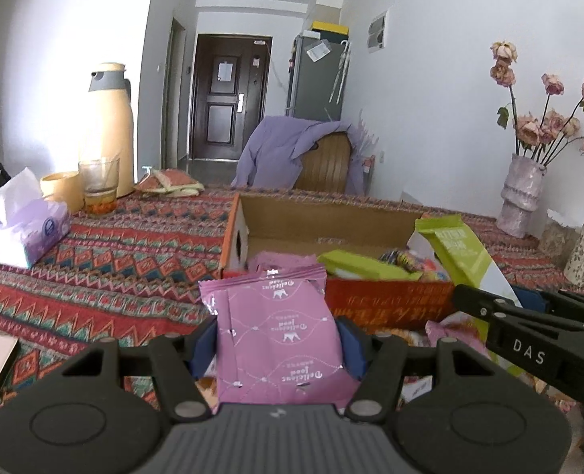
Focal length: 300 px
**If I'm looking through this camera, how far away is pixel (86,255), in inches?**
Roughly 14.2 in from the viewpoint.

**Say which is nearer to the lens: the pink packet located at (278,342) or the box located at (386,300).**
The pink packet.

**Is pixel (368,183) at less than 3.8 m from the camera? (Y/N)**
Y

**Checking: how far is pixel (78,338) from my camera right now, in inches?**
8.8 in or so.

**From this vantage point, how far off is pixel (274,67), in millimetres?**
About 4158 mm.

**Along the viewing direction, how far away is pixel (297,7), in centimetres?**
Roughly 346.1 cm.

